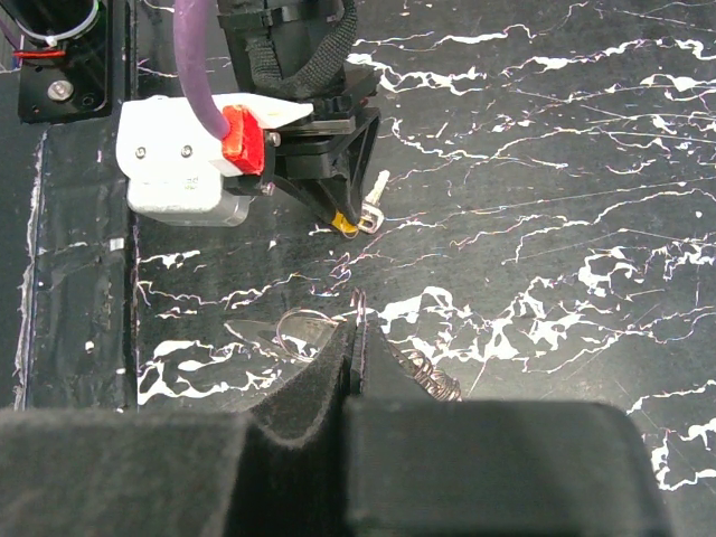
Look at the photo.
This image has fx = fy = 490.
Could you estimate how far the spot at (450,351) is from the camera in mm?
321

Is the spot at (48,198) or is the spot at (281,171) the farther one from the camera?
spot at (48,198)

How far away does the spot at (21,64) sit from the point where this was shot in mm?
414

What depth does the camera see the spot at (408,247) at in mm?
348

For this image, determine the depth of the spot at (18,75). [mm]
414

